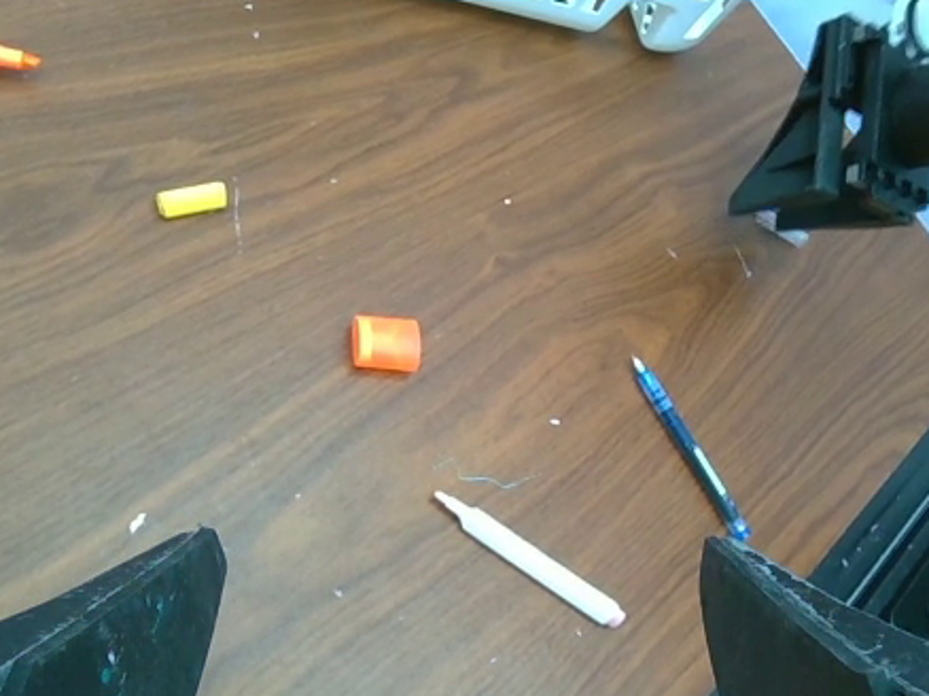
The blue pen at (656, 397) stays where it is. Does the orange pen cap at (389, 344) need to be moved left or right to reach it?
right

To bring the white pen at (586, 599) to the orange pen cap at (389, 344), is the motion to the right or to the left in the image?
left

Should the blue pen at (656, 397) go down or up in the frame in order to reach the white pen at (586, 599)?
down

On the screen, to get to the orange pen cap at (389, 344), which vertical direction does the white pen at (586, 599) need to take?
up

